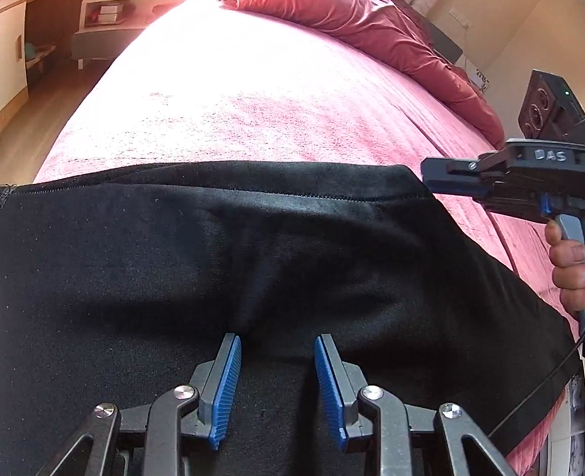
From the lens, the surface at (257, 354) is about 5 in away.
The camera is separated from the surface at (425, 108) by 25 in.
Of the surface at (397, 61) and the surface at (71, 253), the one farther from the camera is the surface at (397, 61).
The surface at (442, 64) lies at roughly 36 in from the camera.
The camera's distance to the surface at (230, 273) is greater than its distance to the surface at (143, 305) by 1 in.
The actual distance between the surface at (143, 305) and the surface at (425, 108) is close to 31 in.
